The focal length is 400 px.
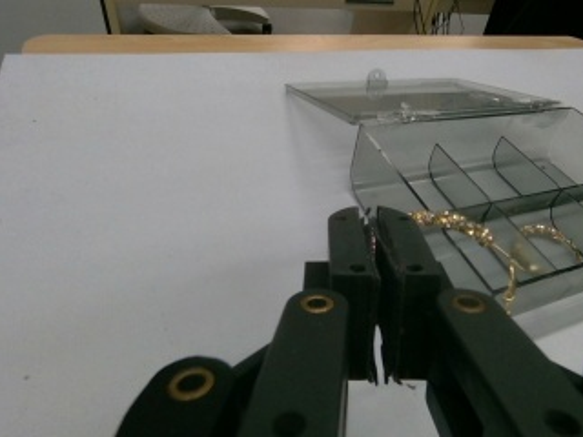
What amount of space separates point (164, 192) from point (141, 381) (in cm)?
11.1

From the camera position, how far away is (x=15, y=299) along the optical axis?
0.179m

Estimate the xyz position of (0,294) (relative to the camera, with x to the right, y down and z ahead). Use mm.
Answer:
(-124, 32, 180)

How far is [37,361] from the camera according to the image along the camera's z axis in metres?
0.161

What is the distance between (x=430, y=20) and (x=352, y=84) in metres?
1.468

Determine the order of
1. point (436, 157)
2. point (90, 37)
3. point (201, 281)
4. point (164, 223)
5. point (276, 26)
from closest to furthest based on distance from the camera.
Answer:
point (201, 281) < point (164, 223) < point (436, 157) < point (90, 37) < point (276, 26)

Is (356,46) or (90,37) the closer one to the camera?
(90,37)

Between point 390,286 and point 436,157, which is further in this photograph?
point 436,157

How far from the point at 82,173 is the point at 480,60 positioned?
1.390ft

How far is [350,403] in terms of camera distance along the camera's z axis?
0.157 meters

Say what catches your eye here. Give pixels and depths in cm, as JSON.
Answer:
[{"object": "smoky box", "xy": [523, 206], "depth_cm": 23.2}]

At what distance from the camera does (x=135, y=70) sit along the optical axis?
0.335m

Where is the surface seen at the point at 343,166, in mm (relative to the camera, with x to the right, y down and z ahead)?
(36, -36, 269)

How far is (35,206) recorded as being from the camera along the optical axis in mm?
218

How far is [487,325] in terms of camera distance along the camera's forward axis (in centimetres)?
6.3

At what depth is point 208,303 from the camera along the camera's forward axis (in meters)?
0.185

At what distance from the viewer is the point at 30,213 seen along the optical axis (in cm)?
21.4

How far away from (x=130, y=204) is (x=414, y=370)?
0.621 ft
